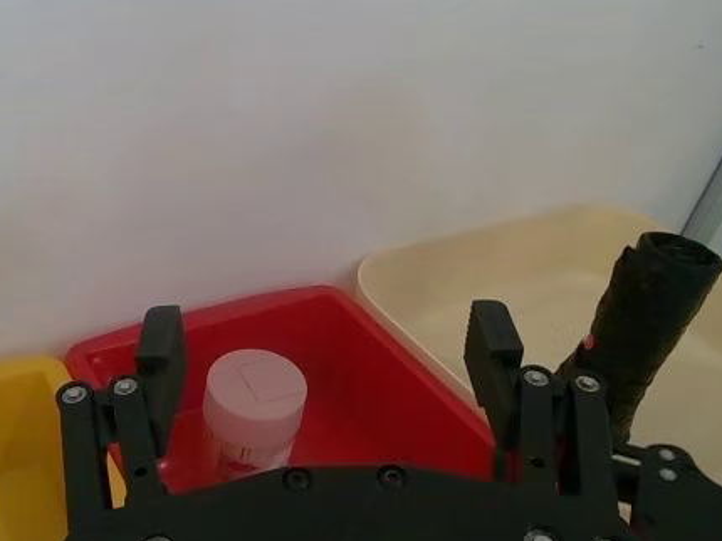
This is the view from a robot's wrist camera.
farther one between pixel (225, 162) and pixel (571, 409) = Pixel (225, 162).
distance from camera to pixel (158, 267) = 35.4 cm.
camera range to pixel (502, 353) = 16.0 cm.
